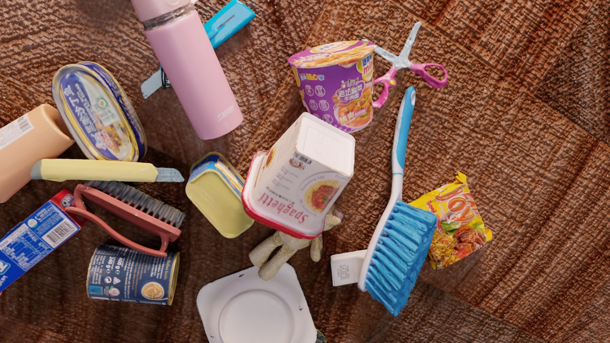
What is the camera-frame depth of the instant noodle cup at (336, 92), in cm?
56.3
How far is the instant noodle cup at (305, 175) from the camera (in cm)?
54.5
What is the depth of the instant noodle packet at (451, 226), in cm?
67.0
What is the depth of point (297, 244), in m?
0.606
